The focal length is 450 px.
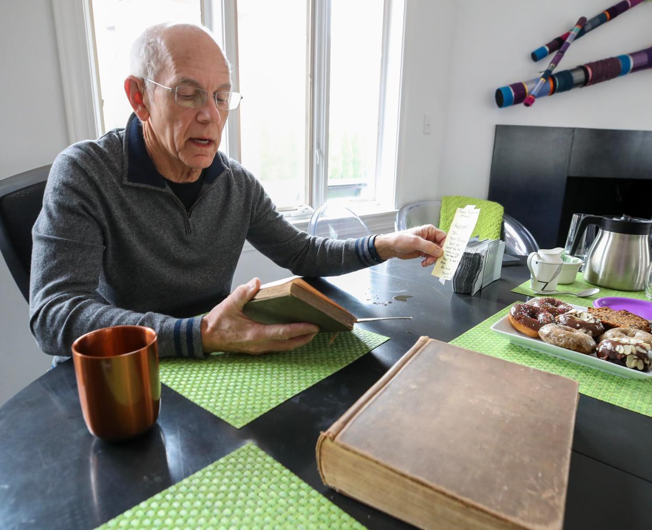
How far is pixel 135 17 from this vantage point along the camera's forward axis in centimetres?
183

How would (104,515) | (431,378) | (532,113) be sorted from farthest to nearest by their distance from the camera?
(532,113) > (431,378) > (104,515)

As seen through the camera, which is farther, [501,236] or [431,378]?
[501,236]

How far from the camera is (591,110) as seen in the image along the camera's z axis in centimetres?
271

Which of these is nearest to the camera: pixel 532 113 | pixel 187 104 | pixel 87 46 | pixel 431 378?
pixel 431 378

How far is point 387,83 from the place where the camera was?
9.59 feet

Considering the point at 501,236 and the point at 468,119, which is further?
the point at 468,119

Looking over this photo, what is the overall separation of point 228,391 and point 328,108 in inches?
86.4

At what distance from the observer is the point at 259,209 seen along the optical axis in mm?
1393

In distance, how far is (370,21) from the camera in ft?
9.22

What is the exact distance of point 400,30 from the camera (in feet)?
9.12

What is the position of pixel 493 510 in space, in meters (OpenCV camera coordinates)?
(0.15, 0.22, 0.40)

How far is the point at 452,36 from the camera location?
3.11m

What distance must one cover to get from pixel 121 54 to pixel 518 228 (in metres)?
2.08

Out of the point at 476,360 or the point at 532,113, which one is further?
the point at 532,113

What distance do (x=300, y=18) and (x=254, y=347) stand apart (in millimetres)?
2161

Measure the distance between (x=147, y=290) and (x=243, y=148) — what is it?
4.34ft

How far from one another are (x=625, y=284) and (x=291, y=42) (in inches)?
77.8

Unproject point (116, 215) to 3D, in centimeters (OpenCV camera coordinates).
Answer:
(-49, -11, 105)

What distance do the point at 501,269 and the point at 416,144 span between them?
1922 mm

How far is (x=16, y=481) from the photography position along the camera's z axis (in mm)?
501

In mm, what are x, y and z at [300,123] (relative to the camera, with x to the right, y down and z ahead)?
(-144, -806, 2545)

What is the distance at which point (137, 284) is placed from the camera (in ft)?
3.76
